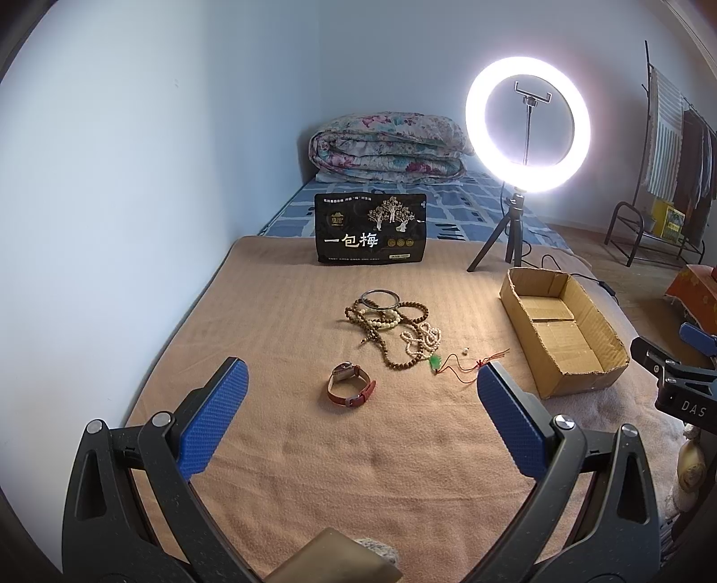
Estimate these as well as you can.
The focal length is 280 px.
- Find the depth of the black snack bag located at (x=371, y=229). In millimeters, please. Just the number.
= 572
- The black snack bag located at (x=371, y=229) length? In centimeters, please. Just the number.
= 23.7
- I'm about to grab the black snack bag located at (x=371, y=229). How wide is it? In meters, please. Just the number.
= 0.152
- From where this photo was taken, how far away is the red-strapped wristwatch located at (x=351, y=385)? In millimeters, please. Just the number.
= 356
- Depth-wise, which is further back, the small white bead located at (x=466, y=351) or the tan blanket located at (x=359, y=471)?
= small white bead
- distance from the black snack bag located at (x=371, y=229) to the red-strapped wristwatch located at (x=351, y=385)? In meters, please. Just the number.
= 0.332
